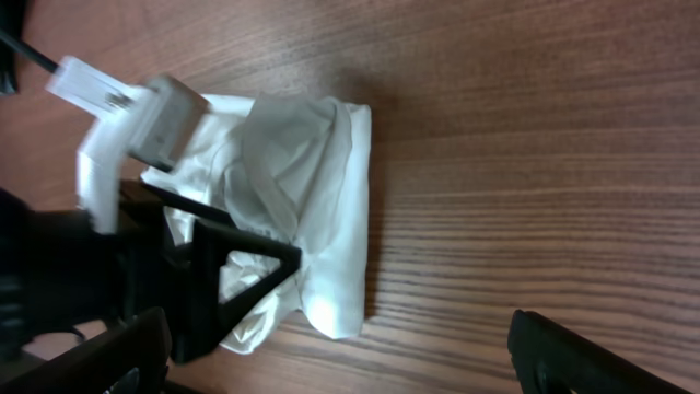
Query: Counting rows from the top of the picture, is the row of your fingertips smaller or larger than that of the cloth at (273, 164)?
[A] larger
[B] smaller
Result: A
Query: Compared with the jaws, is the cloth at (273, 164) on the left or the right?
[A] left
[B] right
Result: A
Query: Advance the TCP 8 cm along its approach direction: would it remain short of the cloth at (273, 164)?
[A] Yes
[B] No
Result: A
